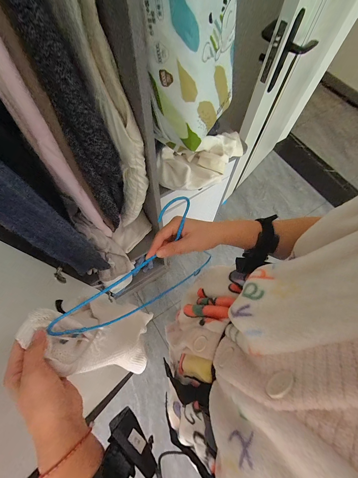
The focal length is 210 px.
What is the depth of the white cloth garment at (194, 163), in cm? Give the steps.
Edges: (157, 174), (243, 153)
True size ≈ 28.5 cm
Size in the image = √((243 − 157)² + (174 − 153)²) = 89 px
Depth = focal length × true size ÷ size in the image = 210 × 28.5 ÷ 89 = 67.2 cm
